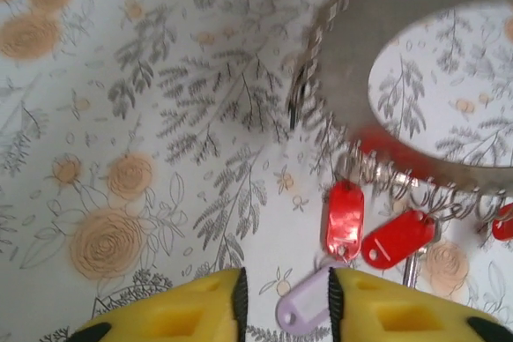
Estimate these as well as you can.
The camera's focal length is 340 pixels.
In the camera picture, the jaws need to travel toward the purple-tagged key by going down.
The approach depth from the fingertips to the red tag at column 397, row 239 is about 9.4 cm.
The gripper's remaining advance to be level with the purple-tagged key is 6.3 cm.
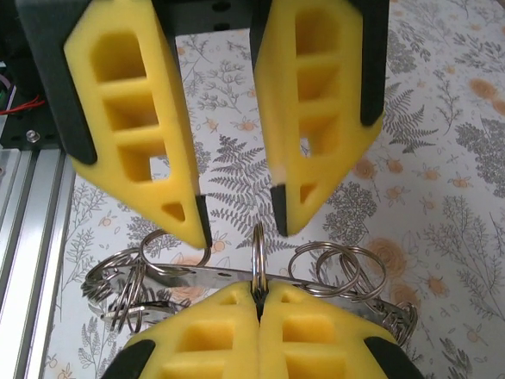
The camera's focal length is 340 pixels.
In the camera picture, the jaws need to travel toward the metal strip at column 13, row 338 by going down.
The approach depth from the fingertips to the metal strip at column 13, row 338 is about 12.2 cm.
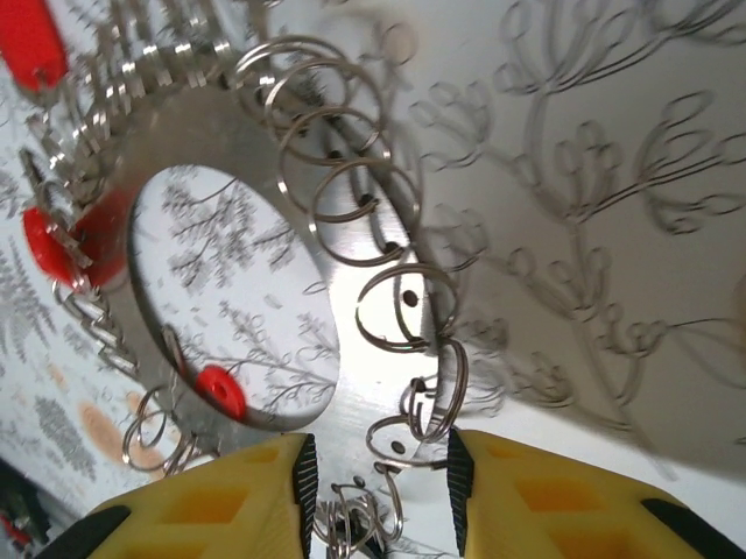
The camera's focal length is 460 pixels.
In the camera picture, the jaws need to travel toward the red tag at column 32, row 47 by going up.
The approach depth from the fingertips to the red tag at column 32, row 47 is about 7.9 cm.
